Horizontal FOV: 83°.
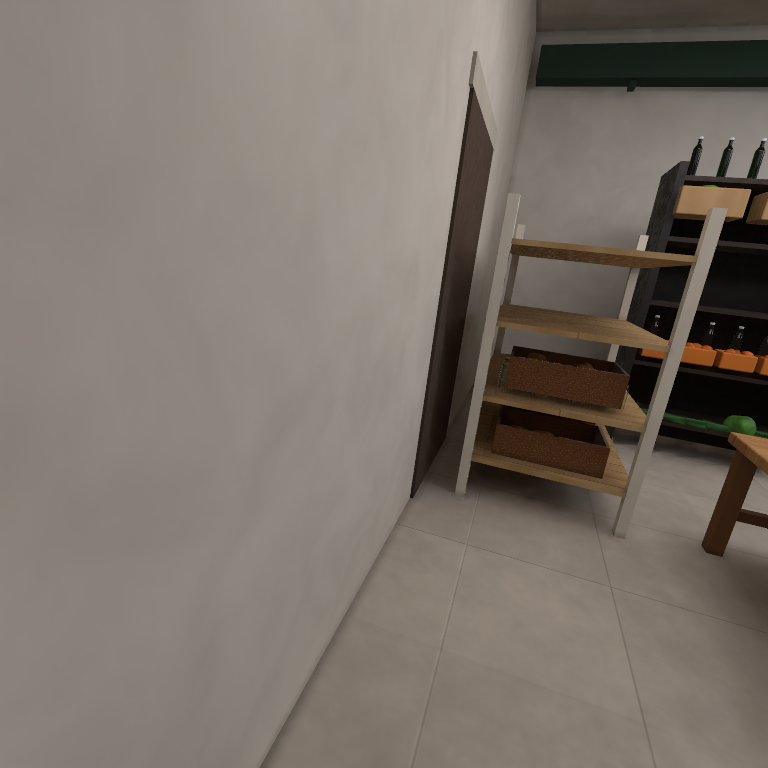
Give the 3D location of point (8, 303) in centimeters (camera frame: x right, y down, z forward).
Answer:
(-35.1, -7.5, 40.7)

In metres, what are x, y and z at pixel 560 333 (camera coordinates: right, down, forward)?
(0.968, -0.277, 2.385)

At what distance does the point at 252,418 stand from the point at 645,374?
431.2 centimetres

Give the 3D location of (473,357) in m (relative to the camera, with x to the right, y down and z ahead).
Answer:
(1.004, -0.297, 4.877)

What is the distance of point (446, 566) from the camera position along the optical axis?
6.947 feet

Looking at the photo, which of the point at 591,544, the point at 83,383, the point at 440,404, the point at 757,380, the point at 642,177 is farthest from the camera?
the point at 642,177

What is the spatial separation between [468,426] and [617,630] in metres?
1.229

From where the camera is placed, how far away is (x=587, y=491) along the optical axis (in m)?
3.042

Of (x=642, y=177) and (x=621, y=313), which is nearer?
(x=621, y=313)

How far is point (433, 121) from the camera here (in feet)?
5.275

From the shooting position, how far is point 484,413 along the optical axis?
3.546 m

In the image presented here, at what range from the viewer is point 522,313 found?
10.252 feet

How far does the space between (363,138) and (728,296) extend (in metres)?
4.116

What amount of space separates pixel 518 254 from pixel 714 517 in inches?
89.25

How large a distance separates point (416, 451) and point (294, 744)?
1.545 meters

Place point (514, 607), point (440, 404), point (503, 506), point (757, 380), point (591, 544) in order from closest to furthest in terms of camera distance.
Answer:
point (514, 607)
point (591, 544)
point (503, 506)
point (440, 404)
point (757, 380)

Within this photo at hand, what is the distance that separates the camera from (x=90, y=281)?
478 millimetres

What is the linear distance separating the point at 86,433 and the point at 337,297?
2.279ft

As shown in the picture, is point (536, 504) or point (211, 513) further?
point (536, 504)

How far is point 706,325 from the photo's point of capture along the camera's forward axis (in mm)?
3907

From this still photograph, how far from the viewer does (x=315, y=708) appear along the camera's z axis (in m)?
1.391

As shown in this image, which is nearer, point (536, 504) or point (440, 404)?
point (536, 504)

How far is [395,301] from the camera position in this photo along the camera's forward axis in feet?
5.222
